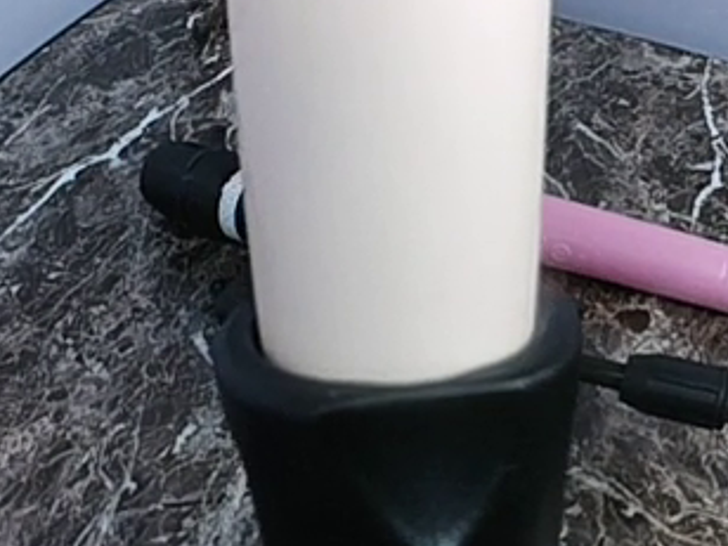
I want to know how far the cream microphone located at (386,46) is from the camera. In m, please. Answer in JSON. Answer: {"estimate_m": 0.069}
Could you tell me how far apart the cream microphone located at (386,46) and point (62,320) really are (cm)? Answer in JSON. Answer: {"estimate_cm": 34.7}
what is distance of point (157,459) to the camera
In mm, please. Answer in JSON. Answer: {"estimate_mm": 323}
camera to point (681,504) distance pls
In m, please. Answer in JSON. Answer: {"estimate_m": 0.298}
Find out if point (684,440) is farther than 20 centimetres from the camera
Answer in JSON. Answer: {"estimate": true}
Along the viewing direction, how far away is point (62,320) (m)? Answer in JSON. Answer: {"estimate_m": 0.380}
